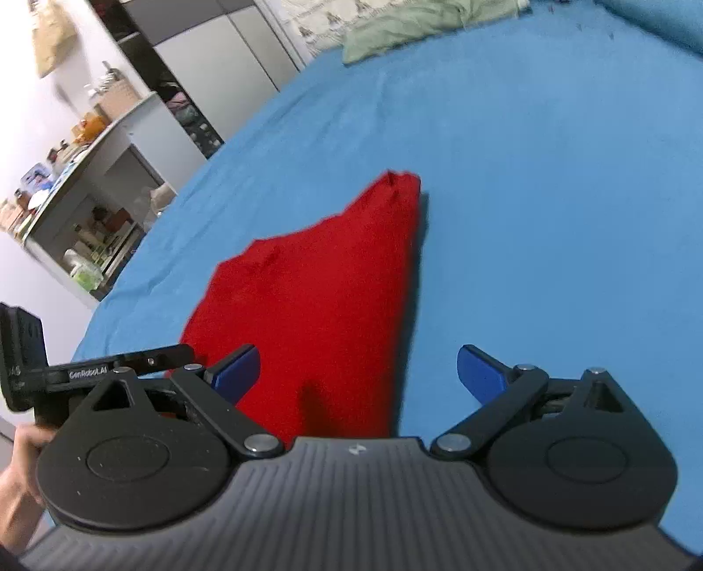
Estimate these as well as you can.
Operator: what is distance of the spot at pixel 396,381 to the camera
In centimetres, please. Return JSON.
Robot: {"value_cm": 18.9}
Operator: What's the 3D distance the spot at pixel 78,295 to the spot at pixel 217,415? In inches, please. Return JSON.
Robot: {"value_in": 51.9}
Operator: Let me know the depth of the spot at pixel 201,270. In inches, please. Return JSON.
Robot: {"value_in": 16.2}
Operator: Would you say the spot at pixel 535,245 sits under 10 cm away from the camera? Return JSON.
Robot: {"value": false}
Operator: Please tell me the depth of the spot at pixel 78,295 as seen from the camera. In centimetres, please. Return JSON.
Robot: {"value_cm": 90.7}
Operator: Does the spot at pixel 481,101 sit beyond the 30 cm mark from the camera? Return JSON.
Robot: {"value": true}
